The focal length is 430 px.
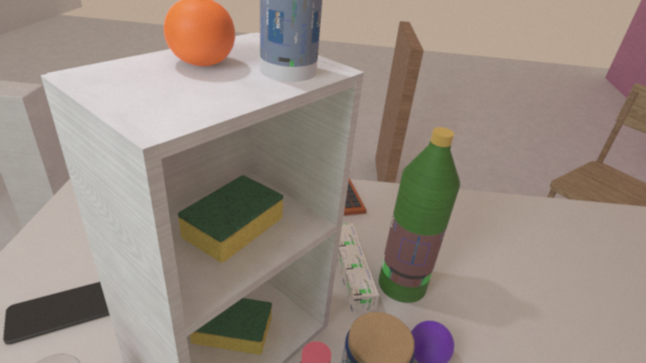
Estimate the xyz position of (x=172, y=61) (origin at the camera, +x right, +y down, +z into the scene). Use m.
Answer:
(-0.153, -0.122, 0.442)

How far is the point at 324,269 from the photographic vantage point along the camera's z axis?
2.049 feet

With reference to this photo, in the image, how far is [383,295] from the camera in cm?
76.3

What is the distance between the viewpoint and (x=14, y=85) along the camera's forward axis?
151.4 cm

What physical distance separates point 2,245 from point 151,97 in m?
2.05

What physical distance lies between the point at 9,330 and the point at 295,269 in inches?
16.76

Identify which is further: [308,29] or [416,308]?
[416,308]

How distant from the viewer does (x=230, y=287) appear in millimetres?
469

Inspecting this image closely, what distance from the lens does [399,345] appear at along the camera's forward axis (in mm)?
535

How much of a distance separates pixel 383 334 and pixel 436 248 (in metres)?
0.20

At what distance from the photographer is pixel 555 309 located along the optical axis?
0.77 metres

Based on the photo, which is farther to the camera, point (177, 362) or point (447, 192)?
point (447, 192)

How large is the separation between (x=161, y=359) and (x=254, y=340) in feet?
0.53

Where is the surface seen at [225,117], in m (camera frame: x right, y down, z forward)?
(-0.078, -0.051, 0.349)

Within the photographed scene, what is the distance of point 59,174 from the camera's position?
169.5cm

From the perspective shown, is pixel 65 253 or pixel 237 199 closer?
pixel 237 199

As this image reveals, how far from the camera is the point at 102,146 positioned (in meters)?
0.35

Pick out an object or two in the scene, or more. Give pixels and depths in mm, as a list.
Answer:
- ball (432,343): 619 mm
- sponge (237,328): 625 mm
- phone (54,312): 667 mm
- bottle (419,220): 653 mm
